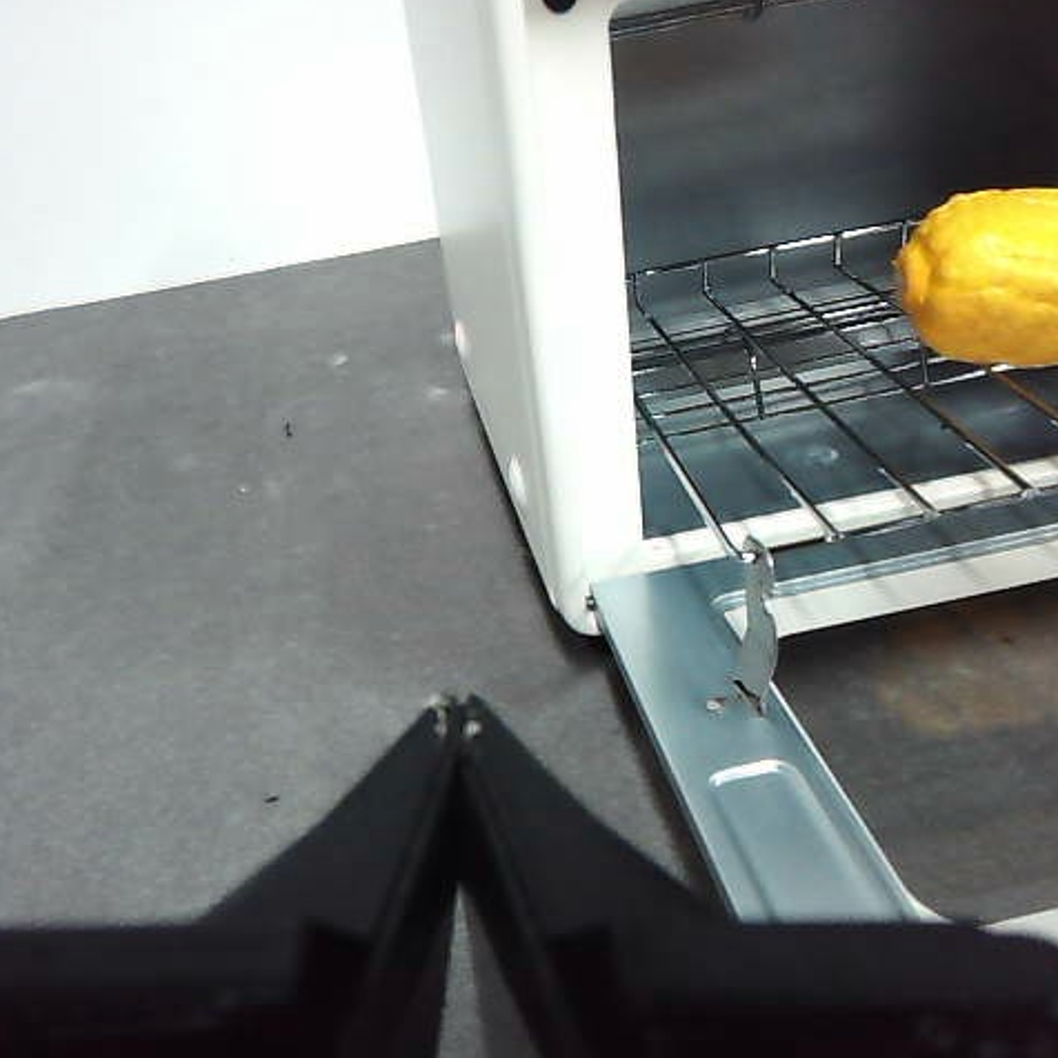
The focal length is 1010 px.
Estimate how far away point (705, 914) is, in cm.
7.8
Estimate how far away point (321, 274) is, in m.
0.681
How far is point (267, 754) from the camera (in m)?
0.302
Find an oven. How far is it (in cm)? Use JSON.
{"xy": [685, 181], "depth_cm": 43.9}
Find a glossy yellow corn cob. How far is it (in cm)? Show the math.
Location: (1034, 274)
Opposite edges: (1023, 190), (1023, 363)
Span in the image = 363 - 190 = 173 px
True span ≈ 4.4 cm
Depth = focal length · true span / span in the image = 1010 · 4.4 / 173 = 25.7 cm
